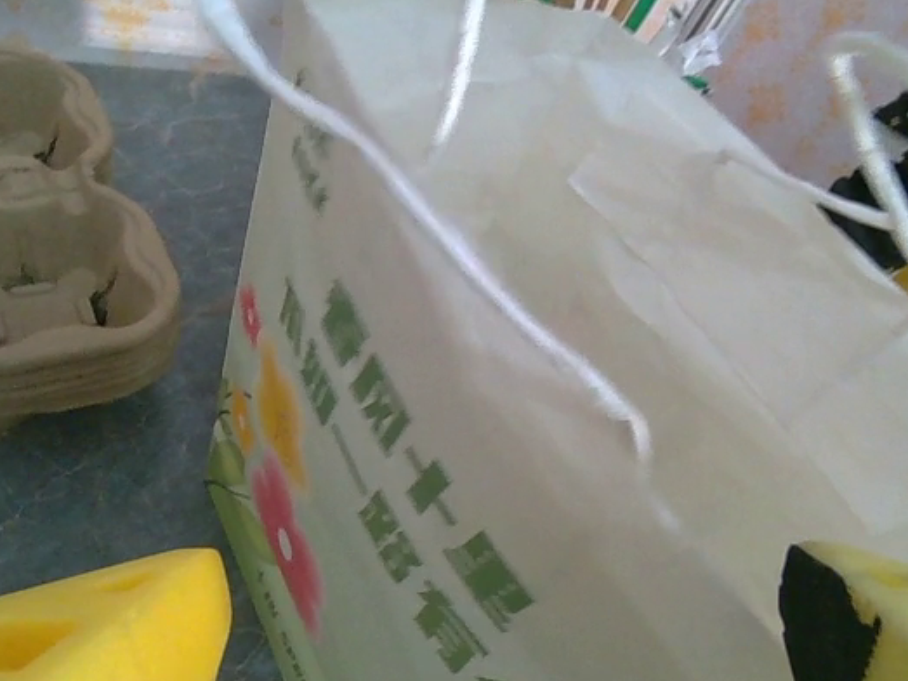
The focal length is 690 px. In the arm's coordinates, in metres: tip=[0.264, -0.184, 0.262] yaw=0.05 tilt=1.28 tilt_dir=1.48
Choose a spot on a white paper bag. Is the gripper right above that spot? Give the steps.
White paper bag: at (478, 570)
Spot straight below the gripper: below the image
Offset right in the image ≈ 0.013 m
Offset up in the image ≈ 0.021 m
Image right, in the arm's axes = (cos(yaw), sin(yaw)) = (cos(0.05), sin(0.05)) = (0.999, 0.050)
Image up, in the arm's axes = (-sin(yaw), cos(yaw)) = (-0.050, 0.999)
Move = offset right * image right + offset up * image up = 0.013 * (0.999, 0.050) + 0.021 * (-0.050, 0.999) = (0.012, 0.022) m
New position = tip + move = (0.264, -0.184) + (0.012, 0.022) = (0.276, -0.162) m
Length of the move = sqrt(0.012^2 + 0.022^2) = 0.025 m
Lined up (within 0.02 m)? 0.025 >= 0.02, so no
